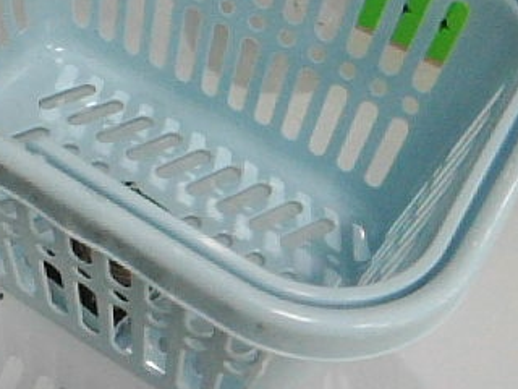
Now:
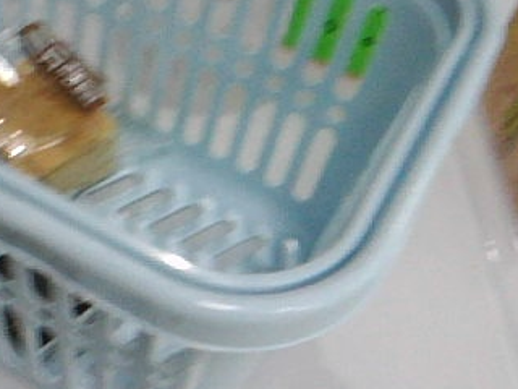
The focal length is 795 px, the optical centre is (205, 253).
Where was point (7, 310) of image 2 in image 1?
[82, 286]
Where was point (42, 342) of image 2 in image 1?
[116, 318]
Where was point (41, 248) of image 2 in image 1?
[125, 249]
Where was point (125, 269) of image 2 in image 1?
[206, 275]
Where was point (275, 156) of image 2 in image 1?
[350, 138]
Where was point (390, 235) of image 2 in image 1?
[475, 252]
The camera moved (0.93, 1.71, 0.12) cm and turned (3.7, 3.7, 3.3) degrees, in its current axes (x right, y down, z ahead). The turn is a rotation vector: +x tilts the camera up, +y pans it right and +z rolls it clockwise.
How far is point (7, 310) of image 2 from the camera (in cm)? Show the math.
Match in image 1: (82, 286)
Lens distortion: small
Without the rotation = (82, 286) rotated by (-3.7, -3.7, -3.3) degrees = (32, 347)
Shift in y = 347 - 310 = 37 px
Pixels from centre = 347 - 253 = 94 px
Depth = (focal length × move down - pixels from centre × move ahead) / shift = (795 × 1.71 - 94 × 0.12) / 37 = (1359.45 - 11.28) / 37 = 1348.17 / 37 = 36.4 cm
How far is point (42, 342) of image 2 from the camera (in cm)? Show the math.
Match in image 1: (116, 318)
Lens distortion: small
Without the rotation = (116, 318) rotated by (-3.7, -3.7, -3.3) degrees = (68, 377)
Shift in y = 377 - 342 = 35 px
Pixels from centre = 377 - 253 = 124 px
Depth = (focal length × move down - pixels from centre × move ahead) / shift = (795 × 1.71 - 124 × 0.12) / 35 = (1359.45 - 14.88) / 35 = 1344.57 / 35 = 38.4 cm
